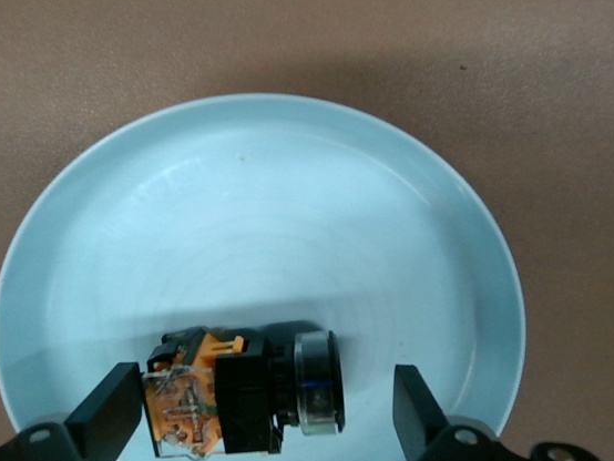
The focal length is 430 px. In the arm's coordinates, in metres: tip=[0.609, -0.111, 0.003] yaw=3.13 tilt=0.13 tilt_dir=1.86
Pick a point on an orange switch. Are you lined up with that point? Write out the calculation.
Orange switch: pixel (226, 397)
Going straight down, the gripper lands at: (266, 387)
Offset right in the image ≈ -0.012 m
Offset up in the image ≈ 0.012 m, after correcting for the viewing angle (in raw pixels, the point is below the landing spot)
Image right, in the arm's axes = (cos(yaw), sin(yaw)) = (cos(3.13), sin(3.13)) = (-1.000, 0.012)
Image up, in the arm's axes = (-sin(yaw), cos(yaw)) = (-0.012, -1.000)
Move = offset right * image right + offset up * image up = -0.012 * (-1.000, 0.012) + 0.012 * (-0.012, -1.000) = (0.012, -0.012) m
New position = tip + move = (0.609, -0.111) + (0.012, -0.012) = (0.621, -0.123) m
Length of the move = sqrt(0.012^2 + (-0.012)^2) = 0.017 m
Lined up (within 0.02 m)? 0.017 < 0.02, so yes
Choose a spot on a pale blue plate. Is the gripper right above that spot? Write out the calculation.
Pale blue plate: pixel (268, 197)
Going straight down, the gripper lands at: (266, 387)
Offset right in the image ≈ 0.004 m
Offset up in the image ≈ 0.073 m
Image right, in the arm's axes = (cos(yaw), sin(yaw)) = (cos(3.13), sin(3.13)) = (-1.000, 0.012)
Image up, in the arm's axes = (-sin(yaw), cos(yaw)) = (-0.012, -1.000)
Move = offset right * image right + offset up * image up = 0.004 * (-1.000, 0.012) + 0.073 * (-0.012, -1.000) = (-0.005, -0.073) m
New position = tip + move = (0.609, -0.111) + (-0.005, -0.073) = (0.604, -0.184) m
Length of the move = sqrt((-0.005)^2 + (-0.073)^2) = 0.073 m
Lined up (within 0.02 m)? 0.073 >= 0.02, so no
